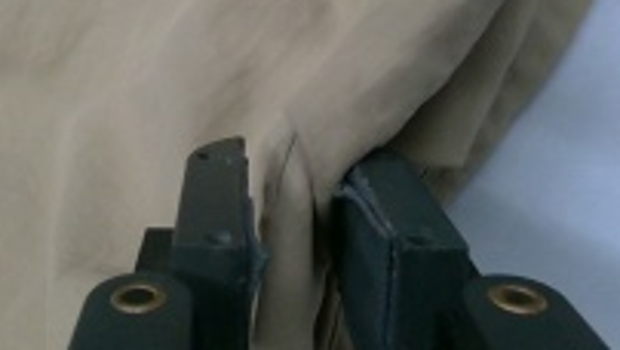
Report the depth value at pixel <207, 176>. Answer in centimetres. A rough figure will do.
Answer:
Roughly 9 cm.
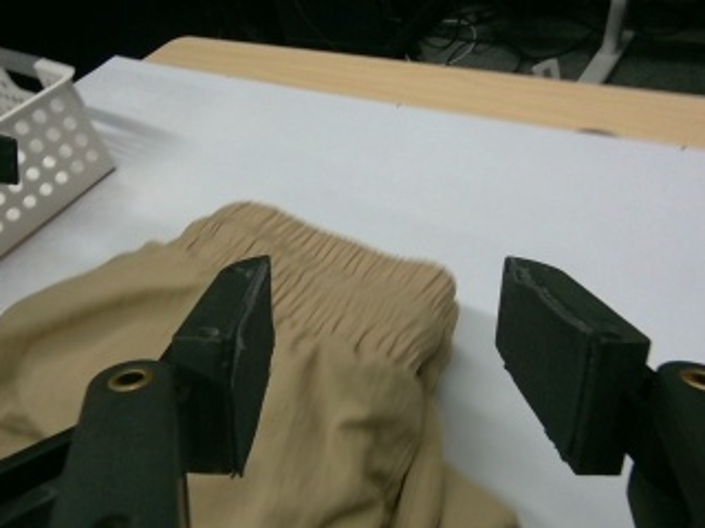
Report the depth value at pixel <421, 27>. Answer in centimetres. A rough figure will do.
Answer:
Roughly 172 cm.
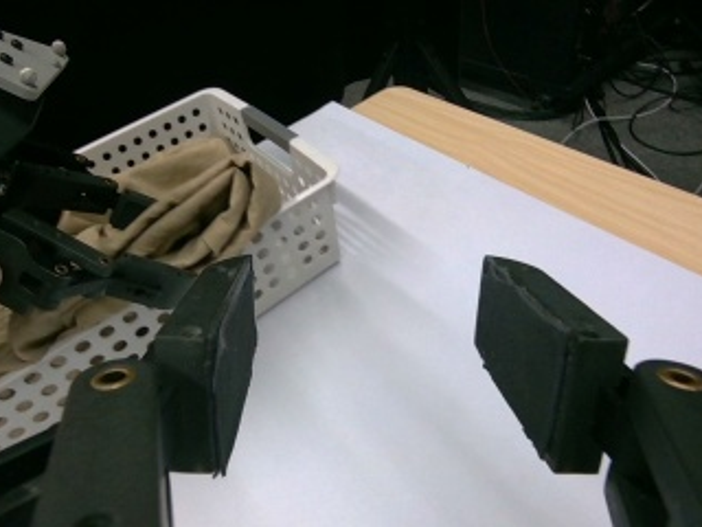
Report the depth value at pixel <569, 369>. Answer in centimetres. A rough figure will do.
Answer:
Roughly 7 cm.
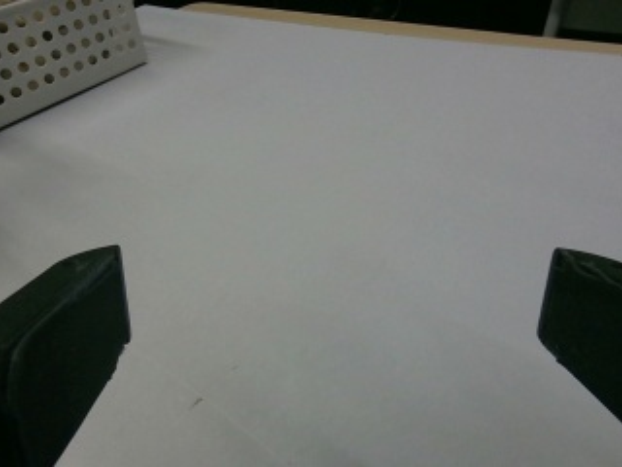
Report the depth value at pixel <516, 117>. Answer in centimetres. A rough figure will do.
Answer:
Roughly 29 cm.
